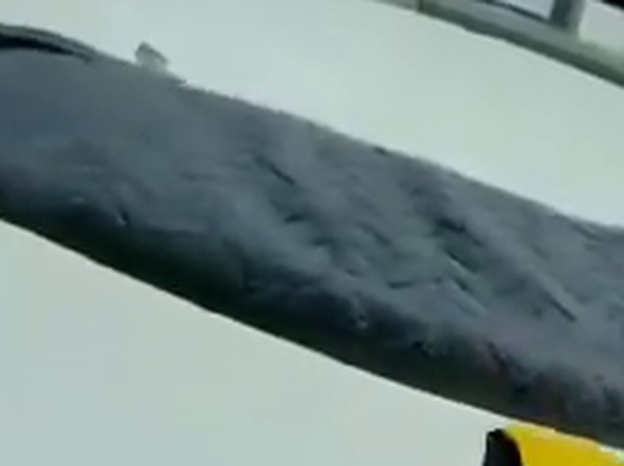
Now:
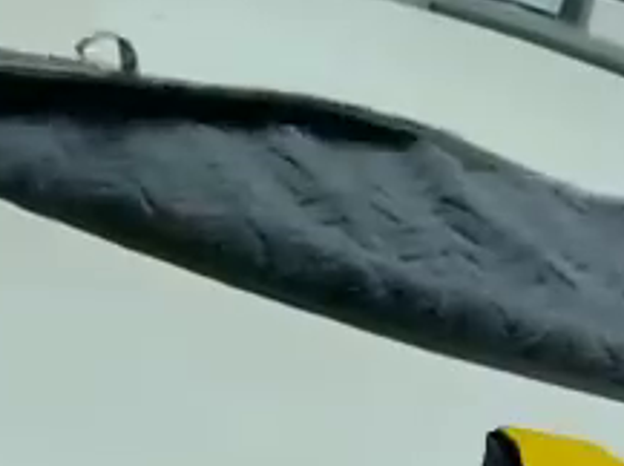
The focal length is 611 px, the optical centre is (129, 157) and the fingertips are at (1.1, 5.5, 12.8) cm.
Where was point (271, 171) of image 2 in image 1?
[256, 185]
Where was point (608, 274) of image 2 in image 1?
[609, 307]
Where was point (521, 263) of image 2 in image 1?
[518, 293]
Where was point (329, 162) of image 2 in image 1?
[320, 177]
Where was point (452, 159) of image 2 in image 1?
[450, 179]
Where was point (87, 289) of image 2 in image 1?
[73, 301]
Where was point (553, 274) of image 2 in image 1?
[551, 306]
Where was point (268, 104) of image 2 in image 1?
[249, 114]
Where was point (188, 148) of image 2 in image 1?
[167, 156]
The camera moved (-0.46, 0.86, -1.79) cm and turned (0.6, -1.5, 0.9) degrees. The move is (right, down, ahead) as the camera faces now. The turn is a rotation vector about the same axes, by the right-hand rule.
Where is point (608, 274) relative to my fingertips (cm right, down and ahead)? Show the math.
Same point in image 1: (609, 307)
Lens distortion: too large to triangulate
Depth by eye: about 22.3 cm
Right of the camera: about 23.1 cm
Down from the camera: about 5.7 cm
Offset = (right, down, depth) - fingertips = (23.1, 5.7, 22.3) - (1.1, 5.5, 12.8) = (22.0, 0.2, 9.5) cm
If I closed now, would that point be between the fingertips? no
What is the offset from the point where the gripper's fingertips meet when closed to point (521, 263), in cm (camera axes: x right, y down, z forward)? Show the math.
Same point in image 1: (518, 293)
Lens distortion: too large to triangulate
Depth by eye: about 23.1 cm
Right of the camera: about 17.7 cm
Down from the camera: about 4.8 cm
Offset = (right, down, depth) - fingertips = (17.7, 4.8, 23.1) - (1.1, 5.5, 12.8) = (16.6, -0.7, 10.3) cm
If I closed now, would that point be between the fingertips? no
